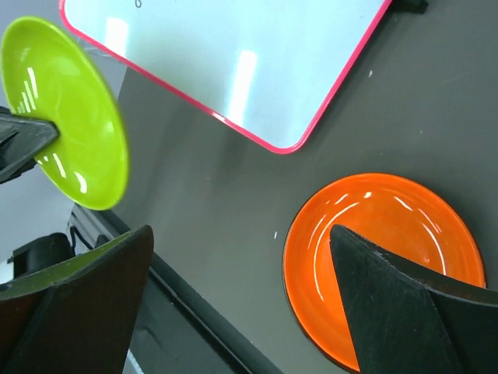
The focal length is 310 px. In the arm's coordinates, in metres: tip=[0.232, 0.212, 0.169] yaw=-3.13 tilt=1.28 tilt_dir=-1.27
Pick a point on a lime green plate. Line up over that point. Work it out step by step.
Lime green plate: pixel (52, 83)
Going straight down, the gripper lands at: (365, 252)
Error right in the picture ~ -0.162 m
Error up in the picture ~ 0.130 m
Picture right, in the arm's axes = (cos(yaw), sin(yaw)) = (cos(-3.13), sin(-3.13)) = (-1.000, -0.012)
Picture up, in the arm's axes = (-sin(yaw), cos(yaw)) = (0.012, -1.000)
Move = error right * picture right + error up * picture up = -0.162 * (-1.000, -0.012) + 0.130 * (0.012, -1.000) = (0.164, -0.128) m
Target = tip + move = (0.232, 0.212) + (0.164, -0.128) = (0.396, 0.084) m
Length of the move = sqrt(0.164**2 + (-0.128)**2) = 0.208 m
Lined up before moving (within 0.02 m)? 0.208 >= 0.02, so no
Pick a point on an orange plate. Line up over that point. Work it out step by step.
Orange plate: pixel (390, 209)
Going straight down, the gripper lands at: (365, 252)
Error right in the picture ~ 0.029 m
Error up in the picture ~ 0.031 m
Picture right, in the arm's axes = (cos(yaw), sin(yaw)) = (cos(-3.13), sin(-3.13)) = (-1.000, -0.012)
Picture up, in the arm's axes = (-sin(yaw), cos(yaw)) = (0.012, -1.000)
Move = error right * picture right + error up * picture up = 0.029 * (-1.000, -0.012) + 0.031 * (0.012, -1.000) = (-0.029, -0.031) m
Target = tip + move = (0.232, 0.212) + (-0.029, -0.031) = (0.203, 0.181) m
Length of the move = sqrt((-0.029)**2 + (-0.031)**2) = 0.042 m
Lined up before moving (within 0.02 m)? 0.042 >= 0.02, so no
